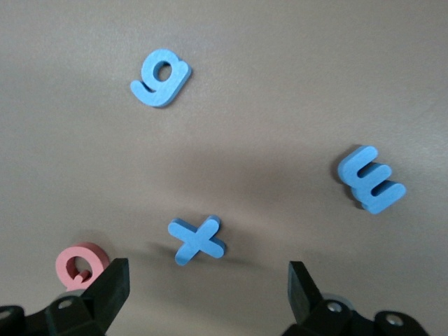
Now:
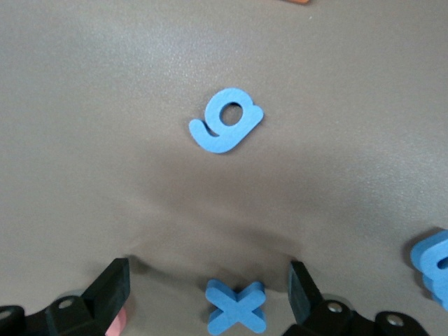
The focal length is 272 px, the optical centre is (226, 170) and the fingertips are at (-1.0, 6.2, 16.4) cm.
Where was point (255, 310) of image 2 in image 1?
[212, 238]
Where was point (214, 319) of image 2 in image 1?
[179, 250]
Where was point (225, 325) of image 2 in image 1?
[189, 255]
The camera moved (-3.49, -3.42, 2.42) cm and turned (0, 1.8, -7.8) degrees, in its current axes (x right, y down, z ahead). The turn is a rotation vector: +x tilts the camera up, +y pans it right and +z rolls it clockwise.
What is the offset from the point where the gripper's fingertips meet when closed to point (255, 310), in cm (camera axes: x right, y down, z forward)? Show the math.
In image 1: (212, 238)
Lens distortion: small
With the camera's turn undone = (212, 238) rotated by (0, -1.8, 7.8) degrees = (194, 235)
Shift in y = 235 - 310 = -75 px
Pixels from centre = 235 - 170 = 65 px
Depth = (focal length · move down - pixels from centre · move ahead) / shift = (272 · (-3.42) - 65 · 2.42) / (-75) = (-930.24 - 157.3) / (-75) = -1087.54 / (-75) = 14.5 cm
Right of the camera = (x - centre x) · depth / focal length = (255 - 226) · 14.5 / 272 = 1.5 cm
Down from the camera = (y - centre y) · depth / focal length = (310 - 170) · 14.5 / 272 = 7.5 cm
From the fingertips = (right, down, depth) - fingertips = (1.5, 7.5, 14.5) - (-1.0, 6.2, 16.4) = (2.5, 1.3, -1.9) cm
Between the fingers? maybe
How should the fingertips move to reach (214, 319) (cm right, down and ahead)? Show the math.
In image 1: (179, 250)
Lens distortion: small
With the camera's turn undone = (179, 250) rotated by (0, -1.8, 7.8) degrees = (160, 243)
Shift in y = 243 - 319 = -76 px
Pixels from centre = 243 - 170 = 73 px
Depth = (focal length · move down - pixels from centre · move ahead) / shift = (272 · (-3.42) - 73 · 2.42) / (-76) = (-930.24 - 176.66) / (-76) = -1106.9 / (-76) = 14.6 cm
Right of the camera = (x - centre x) · depth / focal length = (214 - 226) · 14.6 / 272 = -0.6 cm
Down from the camera = (y - centre y) · depth / focal length = (319 - 170) · 14.6 / 272 = 8.0 cm
From the fingertips = (right, down, depth) - fingertips = (-0.6, 8.0, 14.6) - (-1.0, 6.2, 16.4) = (0.4, 1.8, -1.8) cm
Between the fingers? maybe
